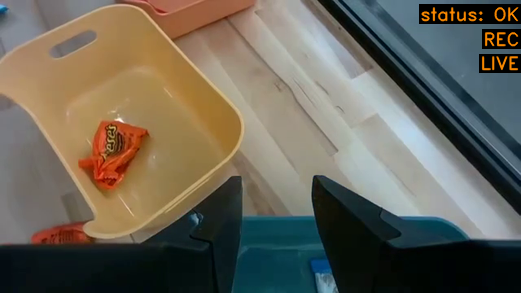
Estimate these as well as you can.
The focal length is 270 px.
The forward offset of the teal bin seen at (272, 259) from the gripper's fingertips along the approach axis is 10.1 cm.
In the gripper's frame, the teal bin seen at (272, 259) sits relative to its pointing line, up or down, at 13.4 cm down.
